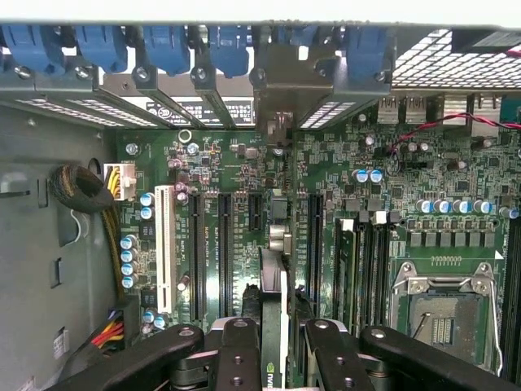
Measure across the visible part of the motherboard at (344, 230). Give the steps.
Real span ≈ 27.4 cm
Endpoints: (121, 208), (507, 247)
Apparent span = √((507 - 121)² + (247 - 208)²) = 388 px
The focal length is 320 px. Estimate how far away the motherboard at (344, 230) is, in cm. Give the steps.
Depth = focal length × real span / apparent span = 320 × 27.4 / 388 = 22.6 cm
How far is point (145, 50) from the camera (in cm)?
10.5
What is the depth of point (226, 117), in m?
0.177
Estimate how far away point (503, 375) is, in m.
0.231
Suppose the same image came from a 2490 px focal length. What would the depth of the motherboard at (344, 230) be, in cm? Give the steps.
Depth = focal length × real span / apparent span = 2490 × 27.4 / 388 = 175.8 cm
